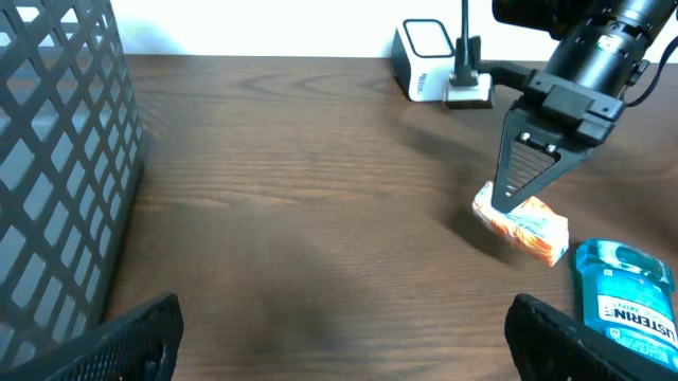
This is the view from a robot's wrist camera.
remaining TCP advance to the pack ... 16.8 cm
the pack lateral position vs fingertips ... right: 15.6 cm
